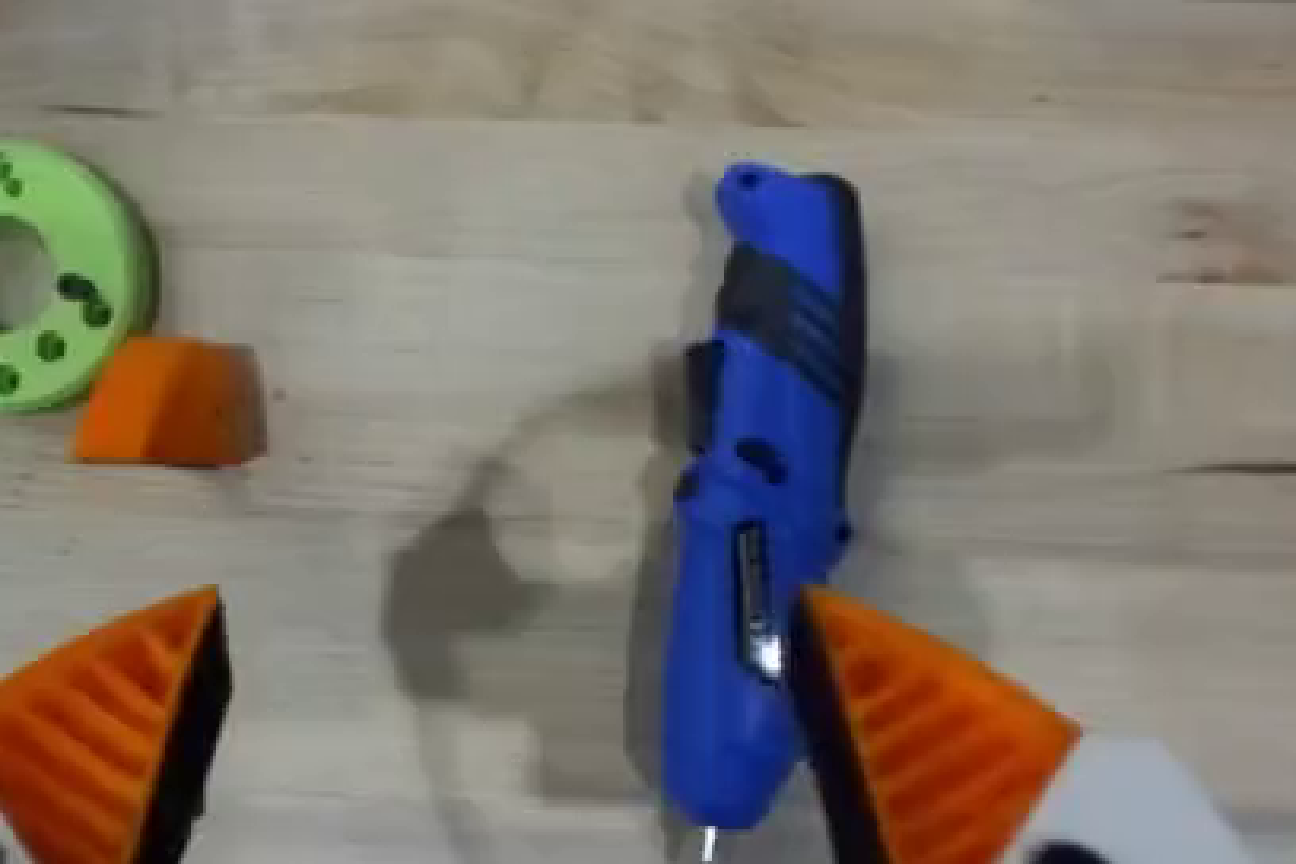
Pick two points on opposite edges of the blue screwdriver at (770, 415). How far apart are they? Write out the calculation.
Actual size ≈ 19.7 cm
Endpoints: (734, 829), (792, 177)
Size in the image = sqrt((792 - 734)^2 + (829 - 177)^2) = 655 px
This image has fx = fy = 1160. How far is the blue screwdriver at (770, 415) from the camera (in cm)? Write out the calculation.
Depth = focal length * actual size / size in the image = 1160 * 19.7 / 655 = 34.9 cm
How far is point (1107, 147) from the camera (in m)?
0.37
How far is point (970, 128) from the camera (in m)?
0.37
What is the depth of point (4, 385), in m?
0.39
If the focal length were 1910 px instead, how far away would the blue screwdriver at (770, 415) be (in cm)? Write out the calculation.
Depth = focal length * actual size / size in the image = 1910 * 19.7 / 655 = 57.4 cm
